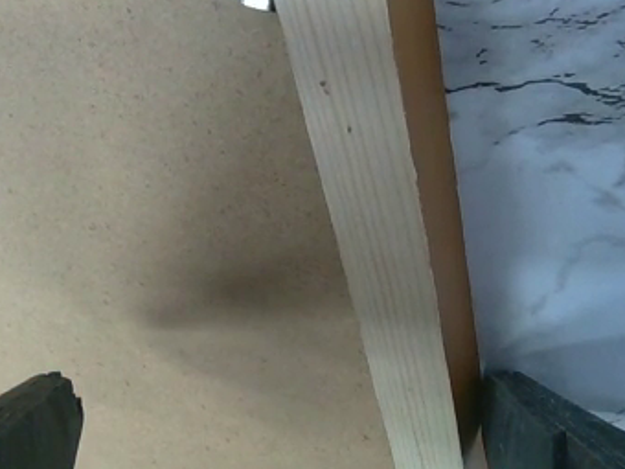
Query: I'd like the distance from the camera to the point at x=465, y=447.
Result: 5.6 in
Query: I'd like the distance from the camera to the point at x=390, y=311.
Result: 4.9 in
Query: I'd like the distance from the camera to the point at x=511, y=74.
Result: 4.3 in
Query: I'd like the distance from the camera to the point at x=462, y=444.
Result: 5.4 in
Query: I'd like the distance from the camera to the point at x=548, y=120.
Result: 4.4 in
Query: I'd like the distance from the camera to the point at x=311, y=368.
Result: 6.4 in
